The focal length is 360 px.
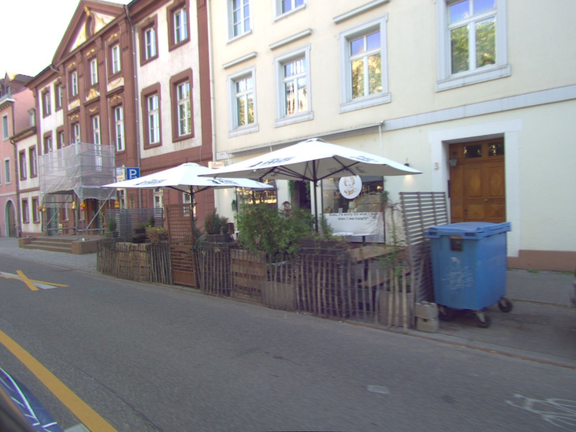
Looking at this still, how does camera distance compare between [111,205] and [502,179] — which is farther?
[111,205]

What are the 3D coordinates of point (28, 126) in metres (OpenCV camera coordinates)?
(-21.33, -7.16, 30.72)

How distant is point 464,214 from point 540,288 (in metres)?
3.03

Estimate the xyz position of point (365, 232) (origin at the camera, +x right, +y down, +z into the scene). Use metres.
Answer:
(2.18, 0.44, 9.99)

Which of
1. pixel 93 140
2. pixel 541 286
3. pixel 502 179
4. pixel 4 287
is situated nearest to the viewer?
pixel 541 286

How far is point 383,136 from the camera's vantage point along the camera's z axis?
952 cm

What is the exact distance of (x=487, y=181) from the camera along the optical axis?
8495 millimetres

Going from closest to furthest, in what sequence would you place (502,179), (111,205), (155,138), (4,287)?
1. (502,179)
2. (4,287)
3. (155,138)
4. (111,205)

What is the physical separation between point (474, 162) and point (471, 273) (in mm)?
5227

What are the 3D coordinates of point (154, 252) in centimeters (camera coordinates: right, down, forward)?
(-319, 85, 878)

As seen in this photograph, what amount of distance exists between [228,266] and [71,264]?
9.39 metres

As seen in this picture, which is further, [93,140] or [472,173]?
[93,140]

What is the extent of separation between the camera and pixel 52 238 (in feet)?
70.7

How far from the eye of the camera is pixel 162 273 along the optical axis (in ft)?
28.3

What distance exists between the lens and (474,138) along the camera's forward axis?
327 inches

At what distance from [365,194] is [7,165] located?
34347 millimetres

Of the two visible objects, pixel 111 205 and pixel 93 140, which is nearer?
pixel 111 205

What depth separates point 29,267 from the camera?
43.8ft

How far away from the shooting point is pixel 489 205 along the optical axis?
8.52 m

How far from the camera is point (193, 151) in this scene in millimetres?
14999

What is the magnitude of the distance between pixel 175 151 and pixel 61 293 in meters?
8.83

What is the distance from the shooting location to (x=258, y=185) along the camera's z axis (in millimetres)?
10804

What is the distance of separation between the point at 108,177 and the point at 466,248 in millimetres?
18591
